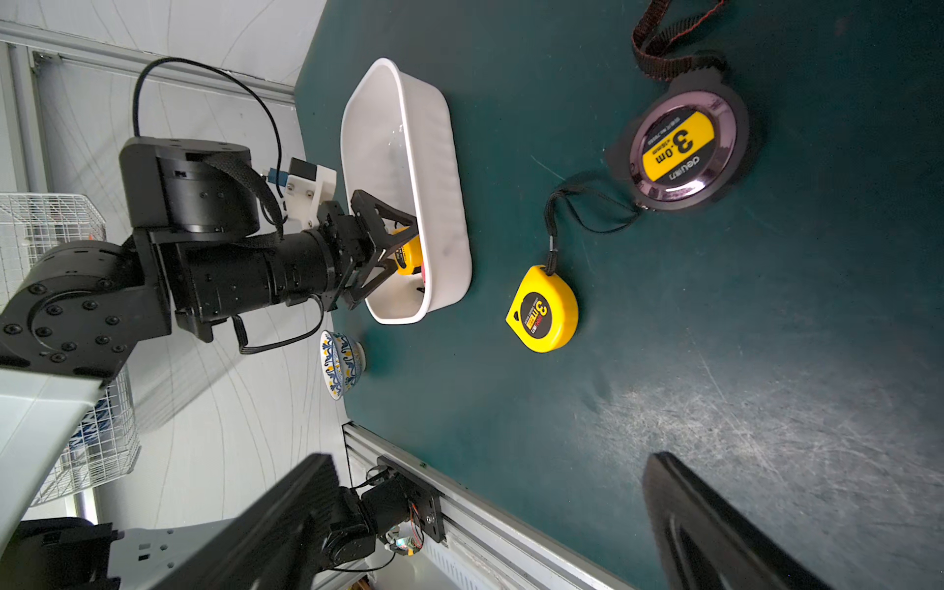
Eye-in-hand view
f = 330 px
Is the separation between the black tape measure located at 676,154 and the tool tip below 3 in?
nope
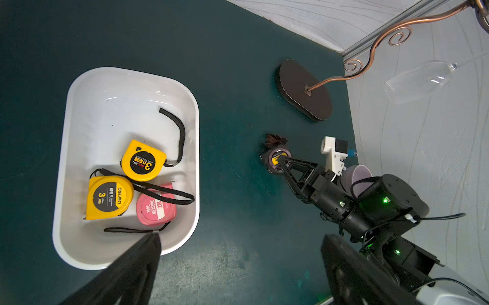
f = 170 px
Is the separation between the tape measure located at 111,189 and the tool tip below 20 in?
yep
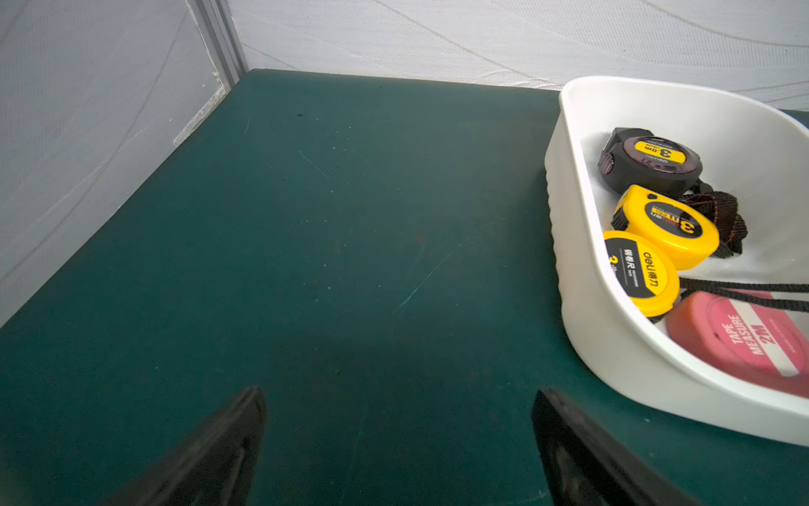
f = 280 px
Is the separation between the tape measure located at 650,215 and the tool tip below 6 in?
nope
